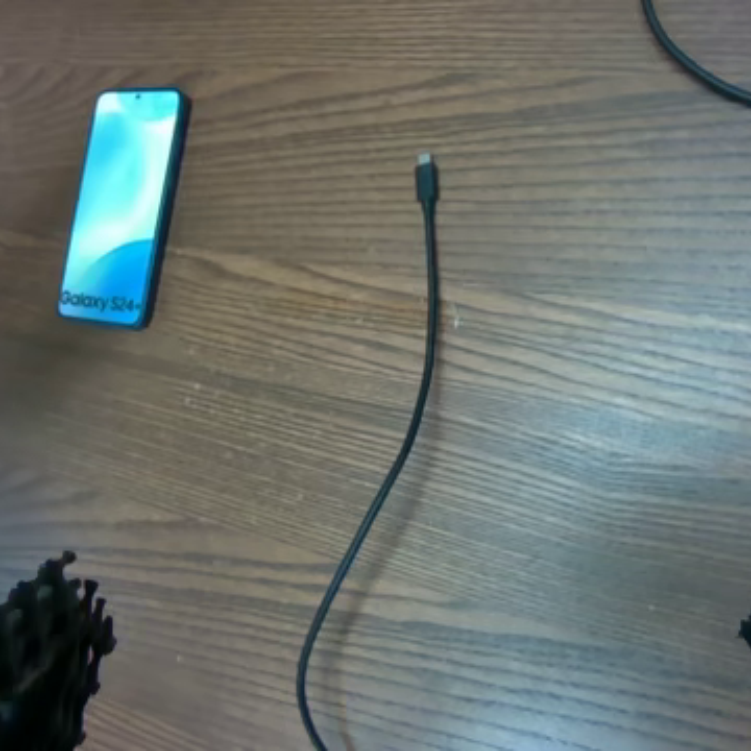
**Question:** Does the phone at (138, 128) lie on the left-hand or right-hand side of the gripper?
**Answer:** Left, that's it.

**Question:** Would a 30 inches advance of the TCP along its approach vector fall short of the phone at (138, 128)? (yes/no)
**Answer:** no

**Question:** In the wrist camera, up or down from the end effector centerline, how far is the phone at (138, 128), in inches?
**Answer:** Estimate: 1.3 inches up.

